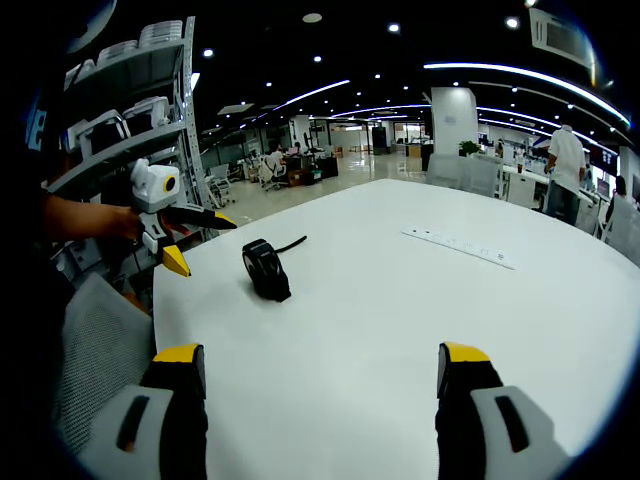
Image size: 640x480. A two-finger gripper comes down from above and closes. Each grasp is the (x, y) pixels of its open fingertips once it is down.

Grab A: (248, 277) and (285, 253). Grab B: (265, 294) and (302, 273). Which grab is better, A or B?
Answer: A

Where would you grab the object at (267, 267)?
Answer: [[241, 272], [282, 251]]

